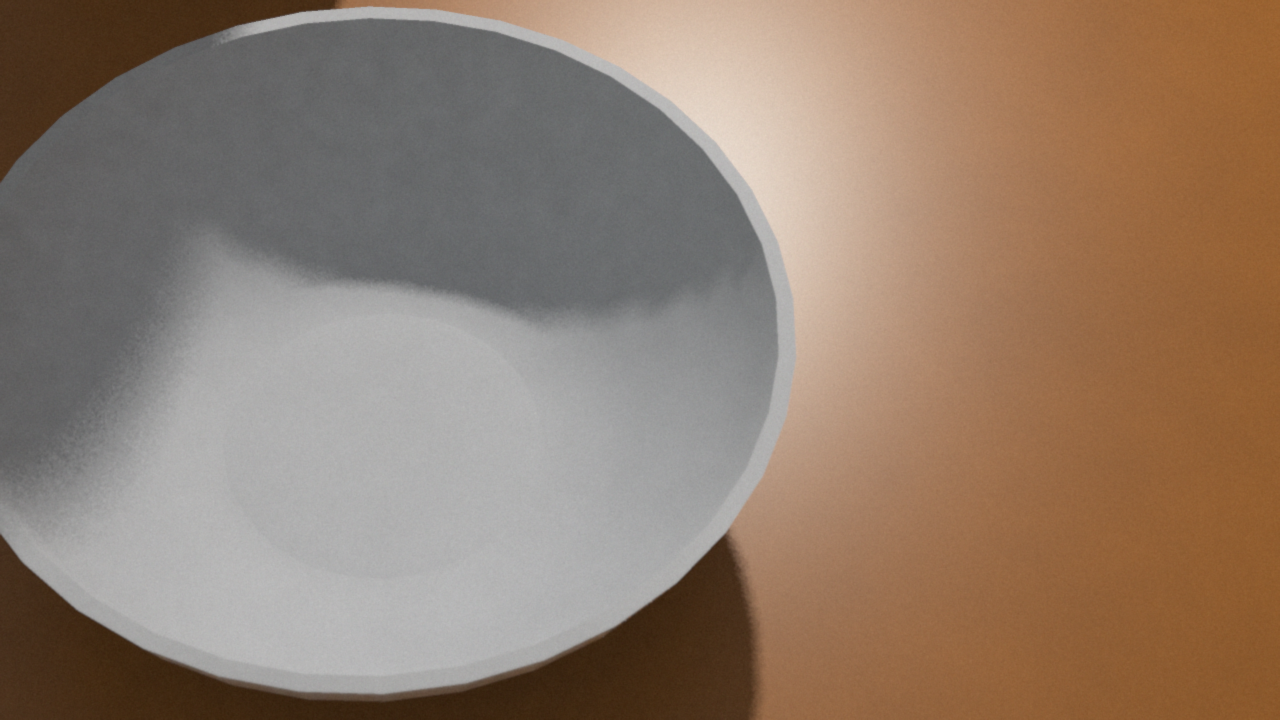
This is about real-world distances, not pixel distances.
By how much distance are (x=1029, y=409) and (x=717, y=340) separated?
0.225 ft

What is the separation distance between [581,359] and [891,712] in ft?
0.291

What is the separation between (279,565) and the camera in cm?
38.1

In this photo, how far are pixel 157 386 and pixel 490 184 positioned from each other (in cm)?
7.4

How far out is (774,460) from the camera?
40.6cm

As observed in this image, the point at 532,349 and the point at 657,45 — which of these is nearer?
the point at 532,349

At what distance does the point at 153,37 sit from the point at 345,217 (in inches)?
2.89

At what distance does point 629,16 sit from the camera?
18.52 inches

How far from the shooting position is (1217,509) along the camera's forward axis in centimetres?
40.5

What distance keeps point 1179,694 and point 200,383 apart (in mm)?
187

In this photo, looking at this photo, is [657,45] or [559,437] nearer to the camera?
[559,437]

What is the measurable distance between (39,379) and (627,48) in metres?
0.152

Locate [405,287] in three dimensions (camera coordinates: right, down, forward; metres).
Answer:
(-0.045, -0.014, 0.418)

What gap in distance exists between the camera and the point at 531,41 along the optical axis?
0.404m

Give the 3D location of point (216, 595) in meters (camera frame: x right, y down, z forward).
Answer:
(-0.073, 0.041, 0.371)

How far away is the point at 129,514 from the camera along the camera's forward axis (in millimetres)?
376

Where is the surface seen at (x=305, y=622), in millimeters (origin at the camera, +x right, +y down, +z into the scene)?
(-58, 45, 372)

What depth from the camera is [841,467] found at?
1.331ft

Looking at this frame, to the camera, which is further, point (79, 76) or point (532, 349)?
point (79, 76)

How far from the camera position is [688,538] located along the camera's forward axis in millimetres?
355

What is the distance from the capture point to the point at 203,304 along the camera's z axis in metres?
0.407
